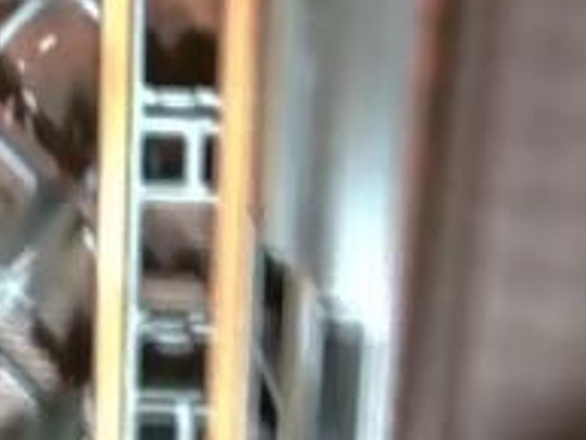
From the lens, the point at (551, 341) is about 253 mm away.
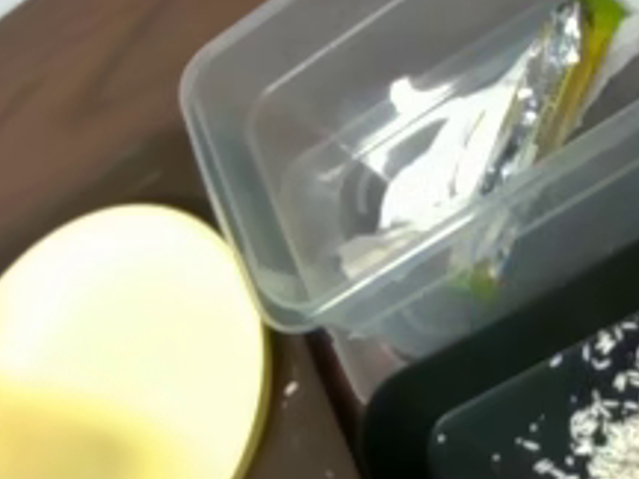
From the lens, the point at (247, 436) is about 429 mm away.
